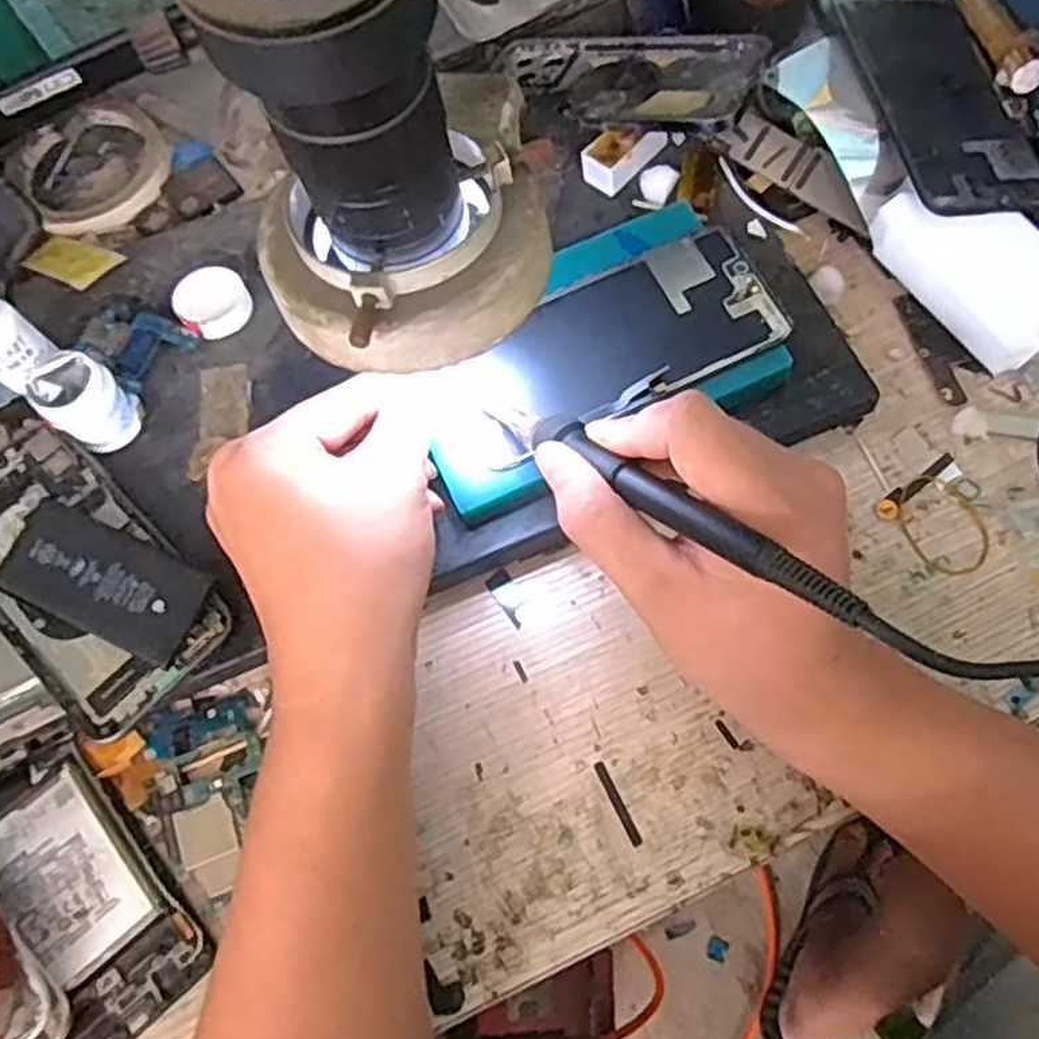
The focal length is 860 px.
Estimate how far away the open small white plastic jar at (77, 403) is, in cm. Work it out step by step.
Edges: (46, 364), (130, 445)
Real span ~ 5.4 cm
Span in the image = sqrt((130 - 46)**2 + (445 - 364)**2) = 117 px
Depth = focal length * real span / span in the image = 860 * 5.4 / 117 = 39.7 cm
